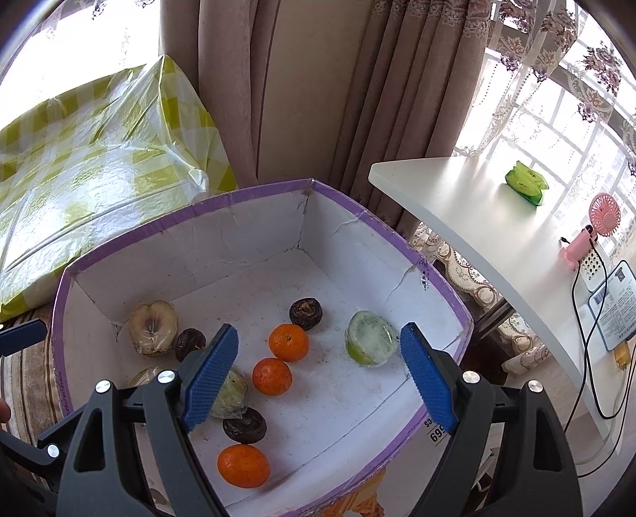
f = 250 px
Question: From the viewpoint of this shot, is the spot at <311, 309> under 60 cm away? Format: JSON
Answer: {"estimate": true}

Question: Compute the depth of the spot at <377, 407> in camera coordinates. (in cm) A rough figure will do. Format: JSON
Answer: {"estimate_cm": 23}

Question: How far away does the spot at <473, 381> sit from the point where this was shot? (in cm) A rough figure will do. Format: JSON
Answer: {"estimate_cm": 6}

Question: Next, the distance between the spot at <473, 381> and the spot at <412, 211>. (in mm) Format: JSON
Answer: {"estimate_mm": 254}

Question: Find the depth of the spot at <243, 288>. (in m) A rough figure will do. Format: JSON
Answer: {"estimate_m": 0.30}

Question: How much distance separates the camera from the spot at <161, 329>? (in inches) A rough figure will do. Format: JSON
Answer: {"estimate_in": 8}

